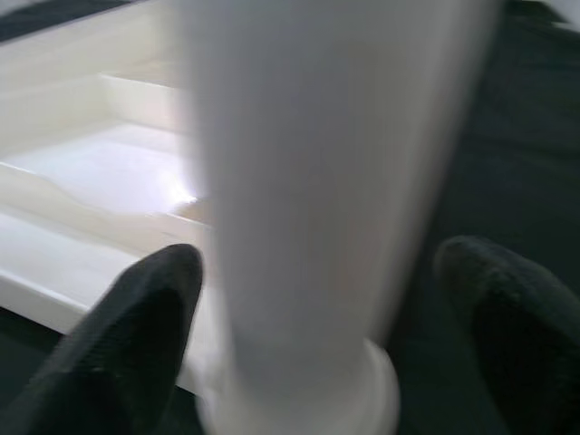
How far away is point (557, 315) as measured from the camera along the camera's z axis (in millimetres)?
62

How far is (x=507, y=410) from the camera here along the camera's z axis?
71 mm

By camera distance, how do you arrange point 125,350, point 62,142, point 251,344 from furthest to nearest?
1. point 62,142
2. point 251,344
3. point 125,350

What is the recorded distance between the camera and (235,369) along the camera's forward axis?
0.321ft

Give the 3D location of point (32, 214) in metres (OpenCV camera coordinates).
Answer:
(-0.134, 0.001, 0.190)

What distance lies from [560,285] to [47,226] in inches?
8.28

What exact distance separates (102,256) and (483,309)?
16.1cm

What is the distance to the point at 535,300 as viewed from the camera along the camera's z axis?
0.066 meters

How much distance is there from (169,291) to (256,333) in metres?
0.028

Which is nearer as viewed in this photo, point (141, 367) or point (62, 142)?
point (141, 367)

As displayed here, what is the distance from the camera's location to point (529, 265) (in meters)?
0.077

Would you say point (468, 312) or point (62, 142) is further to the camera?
point (62, 142)

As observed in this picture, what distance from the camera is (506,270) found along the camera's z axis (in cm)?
7.5

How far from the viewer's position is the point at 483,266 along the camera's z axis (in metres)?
0.079

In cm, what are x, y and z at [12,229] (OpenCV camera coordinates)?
(-13.8, 0.8, 18.1)

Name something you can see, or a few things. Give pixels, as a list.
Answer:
- blurred leg [317,180]

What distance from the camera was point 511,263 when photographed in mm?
77
